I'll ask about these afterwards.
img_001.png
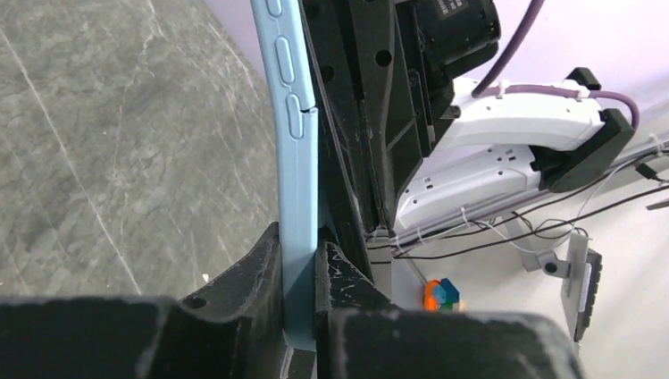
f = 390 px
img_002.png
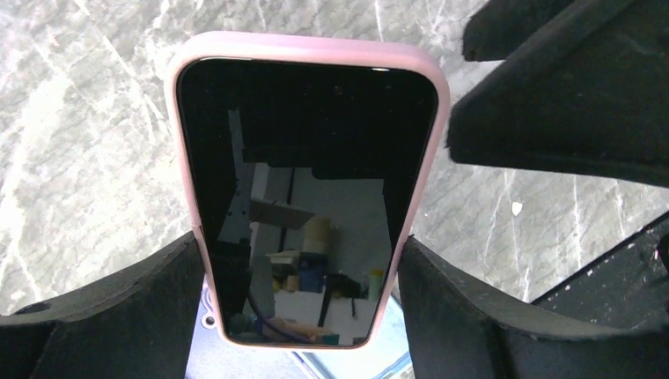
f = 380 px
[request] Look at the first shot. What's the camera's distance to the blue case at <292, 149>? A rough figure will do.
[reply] 11 centimetres.
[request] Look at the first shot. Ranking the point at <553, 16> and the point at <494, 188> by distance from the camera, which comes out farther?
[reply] The point at <553, 16>.
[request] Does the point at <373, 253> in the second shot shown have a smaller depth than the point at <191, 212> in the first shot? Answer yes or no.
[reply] Yes.
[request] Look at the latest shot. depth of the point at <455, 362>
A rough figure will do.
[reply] 9 centimetres.
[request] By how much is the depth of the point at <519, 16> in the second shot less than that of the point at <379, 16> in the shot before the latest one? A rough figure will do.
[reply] 6 centimetres.
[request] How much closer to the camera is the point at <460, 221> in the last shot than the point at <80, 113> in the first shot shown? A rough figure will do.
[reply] 9 centimetres.
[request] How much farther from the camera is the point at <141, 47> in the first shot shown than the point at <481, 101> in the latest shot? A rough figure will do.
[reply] 41 centimetres.
